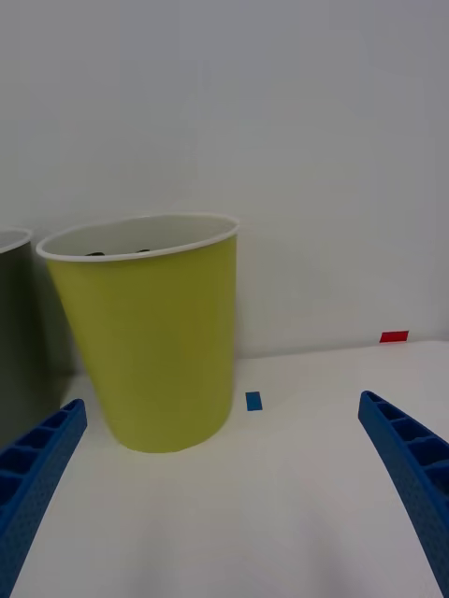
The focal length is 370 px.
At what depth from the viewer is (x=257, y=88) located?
42.7cm

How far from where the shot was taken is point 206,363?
14.68 inches

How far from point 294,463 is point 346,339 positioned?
26.0 centimetres

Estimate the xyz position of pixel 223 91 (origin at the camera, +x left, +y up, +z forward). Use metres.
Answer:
(0.000, 0.244, 0.425)

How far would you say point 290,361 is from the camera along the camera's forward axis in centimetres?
55.1

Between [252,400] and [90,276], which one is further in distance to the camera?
[252,400]

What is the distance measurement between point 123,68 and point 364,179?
32.3 cm

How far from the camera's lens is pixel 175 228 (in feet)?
1.536

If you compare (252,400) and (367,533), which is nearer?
(367,533)

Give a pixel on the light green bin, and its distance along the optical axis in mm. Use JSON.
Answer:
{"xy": [154, 336], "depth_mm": 334}

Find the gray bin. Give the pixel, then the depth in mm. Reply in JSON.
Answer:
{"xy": [16, 326], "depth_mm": 383}

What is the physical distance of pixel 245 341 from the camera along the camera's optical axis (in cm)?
56.4

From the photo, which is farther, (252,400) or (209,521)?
(252,400)

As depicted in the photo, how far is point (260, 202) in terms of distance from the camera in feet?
1.569

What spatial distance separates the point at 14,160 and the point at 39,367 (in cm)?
24.7

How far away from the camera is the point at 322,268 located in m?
0.525

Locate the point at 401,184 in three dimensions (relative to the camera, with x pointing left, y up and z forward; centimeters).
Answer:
(-23.8, 15.4, 48.5)

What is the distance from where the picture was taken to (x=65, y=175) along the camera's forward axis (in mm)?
442

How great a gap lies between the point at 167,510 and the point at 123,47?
483mm
